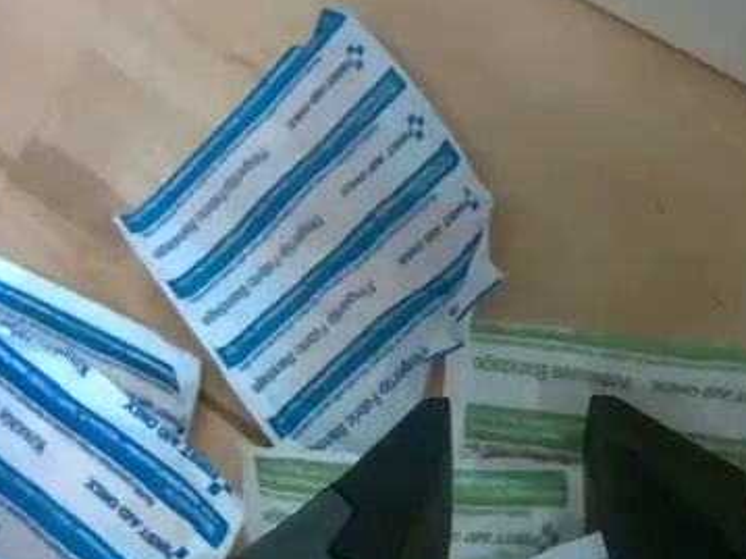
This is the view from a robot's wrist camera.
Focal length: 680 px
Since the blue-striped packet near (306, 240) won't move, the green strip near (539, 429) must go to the left in the image to meet it.
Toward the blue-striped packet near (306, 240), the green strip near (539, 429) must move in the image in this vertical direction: up.
